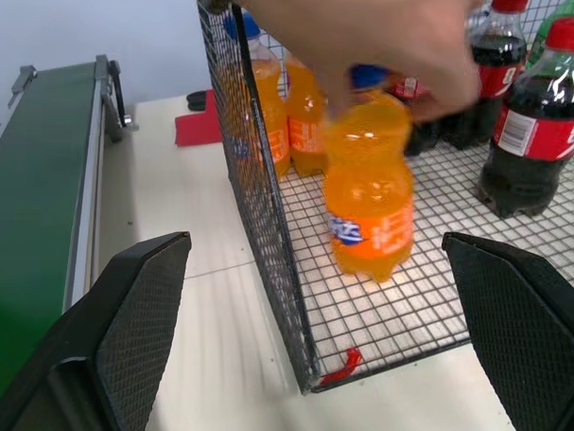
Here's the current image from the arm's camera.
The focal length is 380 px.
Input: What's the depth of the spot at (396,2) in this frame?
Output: The camera's distance to the spot at (396,2) comes out to 13.6cm.
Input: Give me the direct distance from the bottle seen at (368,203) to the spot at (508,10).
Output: The straight-line distance between the bottle seen at (368,203) and the spot at (508,10) is 25.0cm.
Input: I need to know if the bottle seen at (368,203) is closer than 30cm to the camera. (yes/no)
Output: yes
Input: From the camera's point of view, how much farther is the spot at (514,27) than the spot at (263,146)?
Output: The difference in camera distance, the spot at (514,27) minus the spot at (263,146), is 18.4cm.
